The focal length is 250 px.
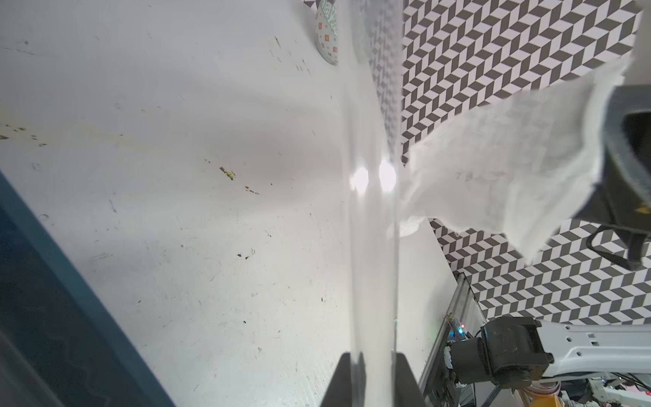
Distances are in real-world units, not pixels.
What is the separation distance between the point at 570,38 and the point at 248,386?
76.9cm

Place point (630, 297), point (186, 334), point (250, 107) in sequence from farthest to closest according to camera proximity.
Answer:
point (630, 297)
point (250, 107)
point (186, 334)

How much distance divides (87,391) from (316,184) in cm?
27.0

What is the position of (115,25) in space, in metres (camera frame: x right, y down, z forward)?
(-0.178, -0.143, 0.248)

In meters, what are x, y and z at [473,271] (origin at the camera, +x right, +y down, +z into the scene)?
(0.404, 0.175, 0.637)

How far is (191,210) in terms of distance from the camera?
0.735 feet

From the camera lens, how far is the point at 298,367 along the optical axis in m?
0.230

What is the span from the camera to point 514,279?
584 mm

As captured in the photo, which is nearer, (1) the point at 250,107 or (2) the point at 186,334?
(2) the point at 186,334

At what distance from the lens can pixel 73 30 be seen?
22.3 centimetres

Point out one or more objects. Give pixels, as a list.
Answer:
- tube [373,248]

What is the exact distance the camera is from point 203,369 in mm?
183

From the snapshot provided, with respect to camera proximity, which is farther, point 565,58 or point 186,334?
point 565,58

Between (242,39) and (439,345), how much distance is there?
54.7 centimetres

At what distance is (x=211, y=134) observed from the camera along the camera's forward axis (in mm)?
270

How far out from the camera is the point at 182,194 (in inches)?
8.86

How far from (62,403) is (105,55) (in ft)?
0.747

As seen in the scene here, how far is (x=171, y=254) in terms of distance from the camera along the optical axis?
0.659ft
